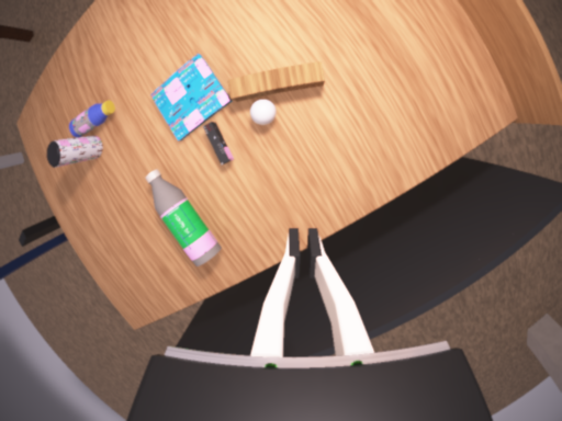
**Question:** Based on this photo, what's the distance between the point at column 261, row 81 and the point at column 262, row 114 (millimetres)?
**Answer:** 54 mm.

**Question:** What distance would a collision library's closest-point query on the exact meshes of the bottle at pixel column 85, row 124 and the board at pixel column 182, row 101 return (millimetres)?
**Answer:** 101 mm.

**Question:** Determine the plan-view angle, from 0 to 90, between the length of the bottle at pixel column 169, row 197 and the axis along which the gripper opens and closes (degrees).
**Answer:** 57°.

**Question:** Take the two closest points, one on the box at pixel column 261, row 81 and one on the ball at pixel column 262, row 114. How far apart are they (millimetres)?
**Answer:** 9 mm.

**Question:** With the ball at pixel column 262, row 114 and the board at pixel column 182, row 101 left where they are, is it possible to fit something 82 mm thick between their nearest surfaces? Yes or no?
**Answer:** No.

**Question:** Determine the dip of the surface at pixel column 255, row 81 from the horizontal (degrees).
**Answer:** 0°.

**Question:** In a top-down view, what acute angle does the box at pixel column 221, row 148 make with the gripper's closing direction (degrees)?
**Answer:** 65°.

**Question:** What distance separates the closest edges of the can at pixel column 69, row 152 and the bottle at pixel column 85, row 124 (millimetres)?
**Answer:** 10 mm.

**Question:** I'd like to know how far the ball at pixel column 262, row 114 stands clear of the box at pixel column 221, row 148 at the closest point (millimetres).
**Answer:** 66 mm.

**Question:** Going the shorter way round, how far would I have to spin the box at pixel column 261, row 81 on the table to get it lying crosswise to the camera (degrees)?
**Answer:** 10°.

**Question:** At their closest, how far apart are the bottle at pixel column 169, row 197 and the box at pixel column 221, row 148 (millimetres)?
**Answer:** 95 mm.

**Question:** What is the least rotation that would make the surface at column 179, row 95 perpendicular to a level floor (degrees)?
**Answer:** 90°.

